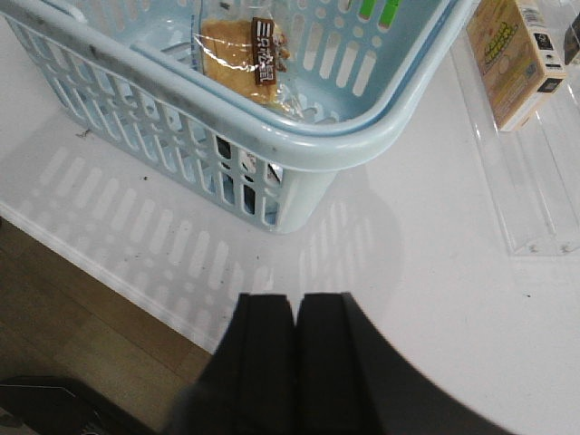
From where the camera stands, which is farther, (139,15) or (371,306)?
(139,15)

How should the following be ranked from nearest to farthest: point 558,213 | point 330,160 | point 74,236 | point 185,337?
1. point 330,160
2. point 185,337
3. point 74,236
4. point 558,213

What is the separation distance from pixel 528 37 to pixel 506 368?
0.305 meters

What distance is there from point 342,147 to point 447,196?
0.843 feet

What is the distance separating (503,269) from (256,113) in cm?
30.2

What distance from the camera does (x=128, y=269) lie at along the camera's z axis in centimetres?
36.7

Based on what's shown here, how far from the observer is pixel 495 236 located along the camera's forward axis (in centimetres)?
42.5

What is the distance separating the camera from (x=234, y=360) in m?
0.087

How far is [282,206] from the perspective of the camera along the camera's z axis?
1.074 feet

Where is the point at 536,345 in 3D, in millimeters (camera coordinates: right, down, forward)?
(210, 117, 379)

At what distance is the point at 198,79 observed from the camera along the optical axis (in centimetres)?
22.5

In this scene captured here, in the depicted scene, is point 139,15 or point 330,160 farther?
point 139,15

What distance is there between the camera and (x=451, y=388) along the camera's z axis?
13.94 inches

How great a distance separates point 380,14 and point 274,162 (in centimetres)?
21.4

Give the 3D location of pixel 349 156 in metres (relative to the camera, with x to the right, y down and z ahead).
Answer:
(0.031, -0.026, 0.225)

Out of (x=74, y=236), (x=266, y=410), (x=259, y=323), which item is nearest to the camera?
(x=266, y=410)

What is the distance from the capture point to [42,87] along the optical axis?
44.1 cm

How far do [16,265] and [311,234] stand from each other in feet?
3.459

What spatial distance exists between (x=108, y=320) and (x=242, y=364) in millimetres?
1160

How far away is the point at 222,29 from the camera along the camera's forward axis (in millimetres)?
397

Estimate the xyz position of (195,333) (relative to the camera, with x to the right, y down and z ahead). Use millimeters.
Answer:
(-72, 99, 350)

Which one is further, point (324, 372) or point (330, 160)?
point (330, 160)

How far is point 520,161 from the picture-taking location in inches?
18.53
